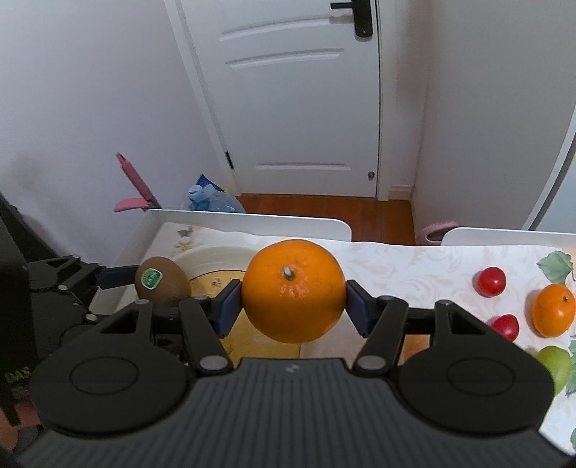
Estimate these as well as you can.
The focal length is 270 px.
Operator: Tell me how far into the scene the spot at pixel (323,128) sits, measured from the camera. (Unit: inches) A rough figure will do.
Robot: around 44 in
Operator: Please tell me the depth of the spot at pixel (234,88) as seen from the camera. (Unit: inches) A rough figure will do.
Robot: around 41 in
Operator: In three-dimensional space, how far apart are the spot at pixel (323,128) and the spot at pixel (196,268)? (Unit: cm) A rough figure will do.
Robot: around 100 cm
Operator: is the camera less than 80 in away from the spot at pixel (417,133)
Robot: yes
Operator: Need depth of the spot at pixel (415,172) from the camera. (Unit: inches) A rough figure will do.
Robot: around 47 in
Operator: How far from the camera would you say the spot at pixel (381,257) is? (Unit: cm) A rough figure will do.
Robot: around 27 cm
